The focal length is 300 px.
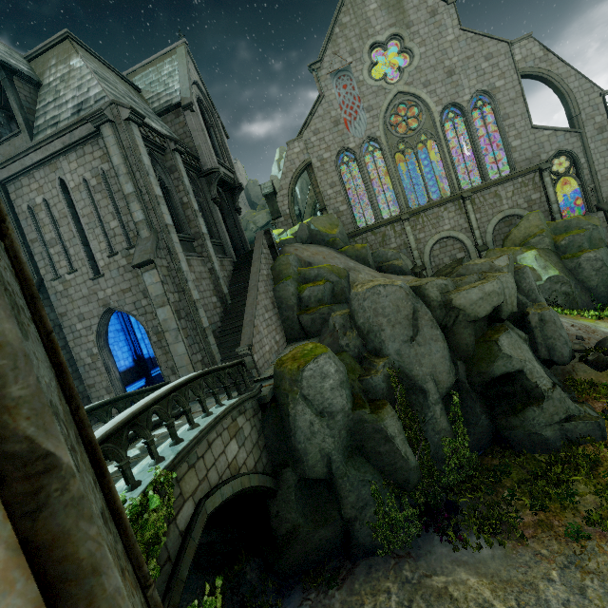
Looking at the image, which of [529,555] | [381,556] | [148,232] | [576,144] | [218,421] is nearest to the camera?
[218,421]

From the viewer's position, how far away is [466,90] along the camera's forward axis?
23.8m

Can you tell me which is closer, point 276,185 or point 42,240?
point 42,240

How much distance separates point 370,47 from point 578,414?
28697mm

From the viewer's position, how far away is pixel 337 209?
2666 cm

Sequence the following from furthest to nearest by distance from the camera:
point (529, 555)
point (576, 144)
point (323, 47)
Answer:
point (323, 47) > point (576, 144) > point (529, 555)

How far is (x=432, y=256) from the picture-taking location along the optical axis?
1013 inches

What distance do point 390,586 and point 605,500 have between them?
6.75 metres

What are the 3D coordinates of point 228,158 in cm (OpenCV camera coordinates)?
(-561, -1082, 2256)

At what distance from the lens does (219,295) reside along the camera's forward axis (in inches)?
643

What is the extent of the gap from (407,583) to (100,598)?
11781 millimetres

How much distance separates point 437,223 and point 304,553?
78.6 ft

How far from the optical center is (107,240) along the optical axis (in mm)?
13719

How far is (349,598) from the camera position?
9055mm

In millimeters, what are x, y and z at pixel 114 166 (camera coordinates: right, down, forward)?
(-7827, -5669, 12555)

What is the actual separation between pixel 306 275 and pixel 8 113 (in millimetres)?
17288

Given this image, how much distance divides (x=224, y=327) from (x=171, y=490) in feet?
33.8

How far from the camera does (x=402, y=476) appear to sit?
1031cm

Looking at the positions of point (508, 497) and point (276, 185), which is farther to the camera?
point (276, 185)

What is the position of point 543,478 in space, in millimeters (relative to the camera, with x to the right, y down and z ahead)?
(8162, 5931, 10344)

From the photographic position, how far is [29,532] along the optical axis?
1.86ft

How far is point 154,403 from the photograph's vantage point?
6344 mm

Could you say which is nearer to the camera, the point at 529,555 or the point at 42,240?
the point at 529,555
